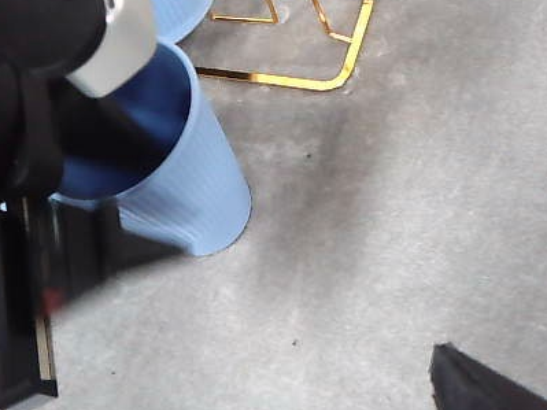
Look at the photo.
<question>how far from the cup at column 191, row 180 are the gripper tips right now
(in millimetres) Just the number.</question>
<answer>148</answer>
